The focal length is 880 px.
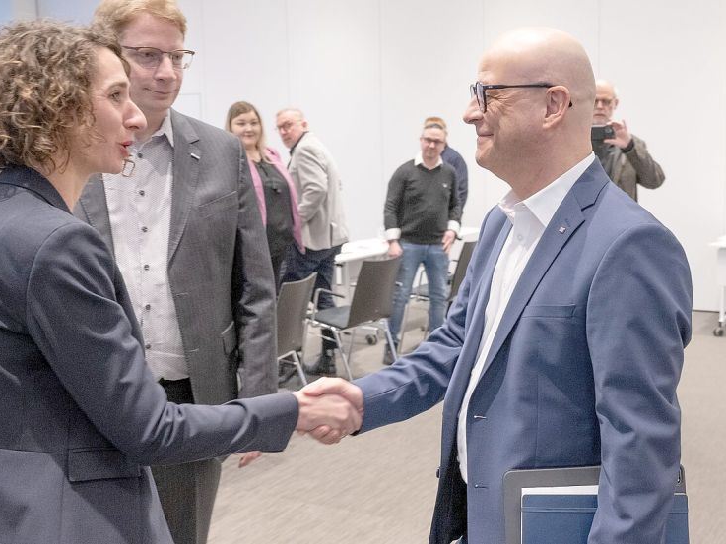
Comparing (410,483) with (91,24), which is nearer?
(91,24)

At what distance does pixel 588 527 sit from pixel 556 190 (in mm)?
583

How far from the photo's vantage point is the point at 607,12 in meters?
8.57

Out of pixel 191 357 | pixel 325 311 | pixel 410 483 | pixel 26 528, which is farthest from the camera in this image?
pixel 325 311

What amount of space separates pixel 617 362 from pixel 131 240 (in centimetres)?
113

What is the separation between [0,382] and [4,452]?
4.0 inches

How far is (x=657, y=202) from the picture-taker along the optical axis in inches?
333

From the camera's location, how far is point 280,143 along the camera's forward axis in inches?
438

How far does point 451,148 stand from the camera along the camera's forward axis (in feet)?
29.2

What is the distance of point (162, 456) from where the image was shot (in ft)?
4.39

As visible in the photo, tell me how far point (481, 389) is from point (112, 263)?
0.68 meters

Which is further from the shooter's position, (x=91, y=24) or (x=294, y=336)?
(x=294, y=336)

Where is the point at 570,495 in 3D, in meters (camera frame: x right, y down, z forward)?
(0.34, 0.37, 1.46)

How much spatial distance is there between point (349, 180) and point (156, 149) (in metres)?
8.52

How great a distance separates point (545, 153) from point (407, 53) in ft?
28.5

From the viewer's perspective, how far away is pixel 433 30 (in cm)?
979

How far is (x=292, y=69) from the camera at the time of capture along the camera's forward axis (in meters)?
10.9

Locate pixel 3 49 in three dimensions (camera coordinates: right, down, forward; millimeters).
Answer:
(-550, -341, 1334)

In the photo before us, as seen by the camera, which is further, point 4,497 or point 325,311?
point 325,311

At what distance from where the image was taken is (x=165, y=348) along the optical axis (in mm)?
2003

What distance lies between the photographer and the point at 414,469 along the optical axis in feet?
14.3

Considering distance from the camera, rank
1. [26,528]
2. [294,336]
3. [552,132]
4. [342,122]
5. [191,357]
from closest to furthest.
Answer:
[26,528]
[552,132]
[191,357]
[294,336]
[342,122]

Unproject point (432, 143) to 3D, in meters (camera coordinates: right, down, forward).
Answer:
(0.51, -0.95, 6.52)
